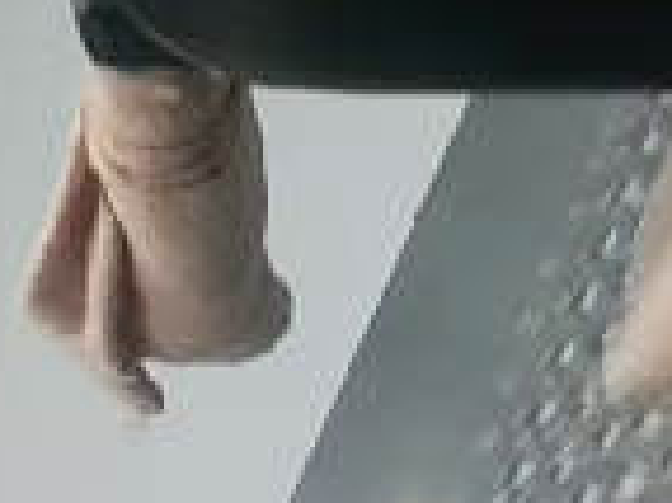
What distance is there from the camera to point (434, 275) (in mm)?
446

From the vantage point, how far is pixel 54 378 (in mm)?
1287

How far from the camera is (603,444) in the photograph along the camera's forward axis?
1.330 feet

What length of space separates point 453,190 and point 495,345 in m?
0.058

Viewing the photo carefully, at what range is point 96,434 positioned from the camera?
1.252 metres

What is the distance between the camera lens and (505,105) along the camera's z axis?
0.471 m

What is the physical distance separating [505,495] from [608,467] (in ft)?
0.099

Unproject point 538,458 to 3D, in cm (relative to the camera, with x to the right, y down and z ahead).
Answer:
(5.8, 5.9, 40.8)

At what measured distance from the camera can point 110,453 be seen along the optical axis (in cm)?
124.2

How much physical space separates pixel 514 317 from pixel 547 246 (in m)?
0.026

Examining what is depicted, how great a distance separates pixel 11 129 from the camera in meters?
1.438

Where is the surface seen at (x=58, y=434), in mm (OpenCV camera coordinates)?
(-242, 160, 1259)

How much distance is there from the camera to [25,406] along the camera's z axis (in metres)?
1.280

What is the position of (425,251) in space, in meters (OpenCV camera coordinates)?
(0.028, 0.000, 0.451)

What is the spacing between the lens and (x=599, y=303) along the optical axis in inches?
16.79
